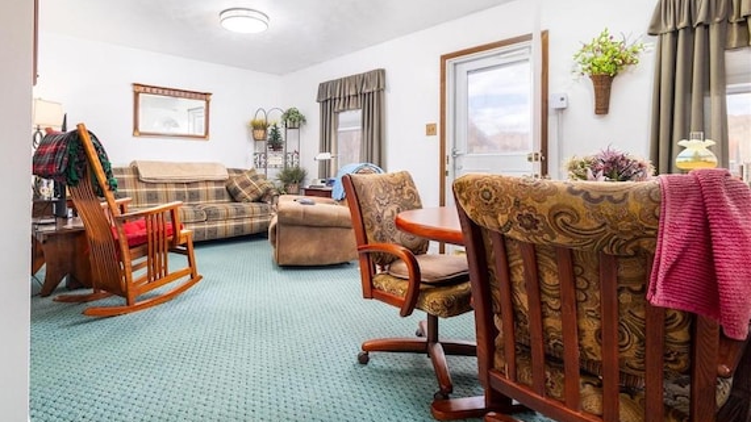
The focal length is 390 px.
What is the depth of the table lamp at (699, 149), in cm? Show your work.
Opposite edges: (674, 161), (718, 161)
True size ≈ 16.5 cm
Size in the image = 718 − 674 = 44 px
Distance = focal length × true size / size in the image = 390 × 16.5 / 44 = 146.2 cm
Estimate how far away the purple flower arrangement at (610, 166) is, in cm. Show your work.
Opposite edges: (565, 166), (653, 167)
True size ≈ 35.3 cm
Size in the image = √((653 − 565)² + (167 − 166)²) = 88 px
Distance = focal length × true size / size in the image = 390 × 35.3 / 88 = 156.4 cm
